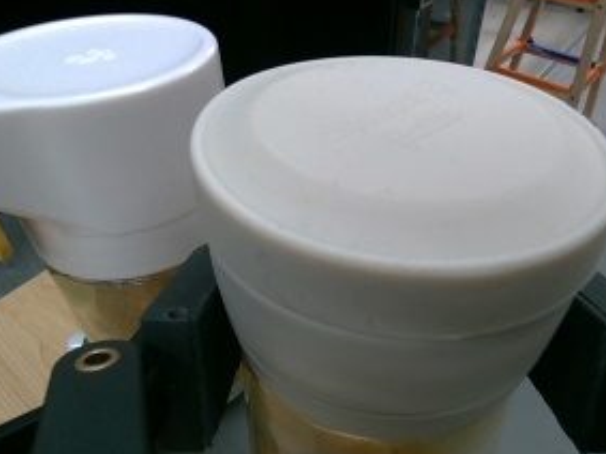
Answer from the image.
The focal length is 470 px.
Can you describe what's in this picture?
Two objects with wide white tops and gold-coloured lower parts stand close together, the nearer one between dark gripper parts, with a wood-coloured surface at left and an orange and tan ladder-like frame behind.
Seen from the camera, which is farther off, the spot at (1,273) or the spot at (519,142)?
the spot at (1,273)
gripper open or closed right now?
Open, around a white-topped object
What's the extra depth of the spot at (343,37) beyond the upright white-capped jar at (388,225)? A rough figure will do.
roughly 1264 millimetres
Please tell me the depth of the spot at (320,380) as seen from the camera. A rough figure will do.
roughly 65 millimetres
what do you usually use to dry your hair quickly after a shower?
A hair dryer
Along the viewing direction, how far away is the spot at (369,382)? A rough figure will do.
roughly 61 millimetres
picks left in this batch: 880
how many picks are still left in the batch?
880 picks
